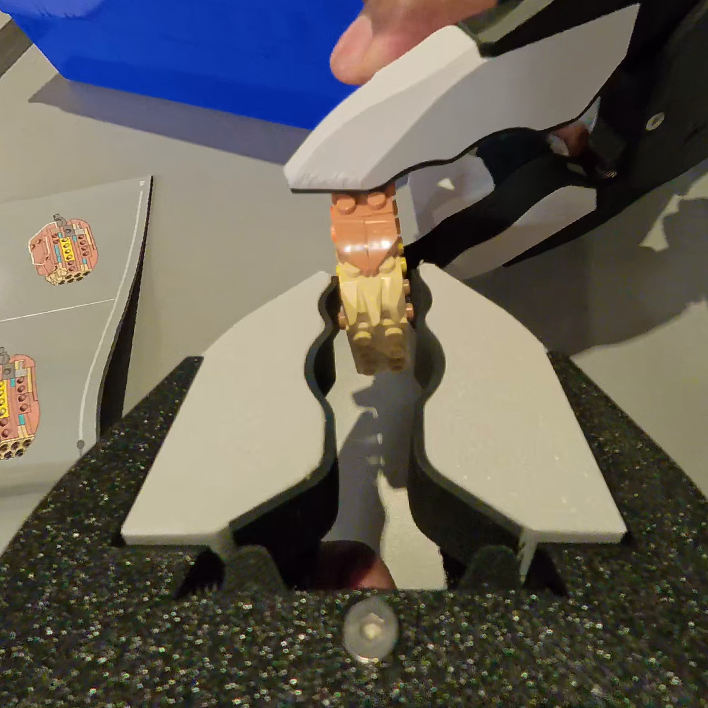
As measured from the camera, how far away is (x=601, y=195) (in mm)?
159

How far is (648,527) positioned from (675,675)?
0.019 metres

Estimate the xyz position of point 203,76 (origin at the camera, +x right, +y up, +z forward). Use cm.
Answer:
(-9.1, 17.2, 27.6)

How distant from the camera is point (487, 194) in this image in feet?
0.561

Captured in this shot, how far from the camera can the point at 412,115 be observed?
0.105 meters

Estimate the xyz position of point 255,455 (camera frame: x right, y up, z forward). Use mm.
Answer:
(-15, -15, 77)

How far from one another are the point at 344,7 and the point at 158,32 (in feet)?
0.425

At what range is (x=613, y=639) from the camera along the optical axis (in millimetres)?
51

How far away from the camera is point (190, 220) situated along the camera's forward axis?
10.49 inches

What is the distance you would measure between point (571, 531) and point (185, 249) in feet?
0.795

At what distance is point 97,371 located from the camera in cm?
21.1

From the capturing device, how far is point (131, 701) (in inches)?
1.95

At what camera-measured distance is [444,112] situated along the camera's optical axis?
0.350ft

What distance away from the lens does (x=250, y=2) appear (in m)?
0.208

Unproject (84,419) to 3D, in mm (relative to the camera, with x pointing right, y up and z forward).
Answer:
(-109, -24, 202)
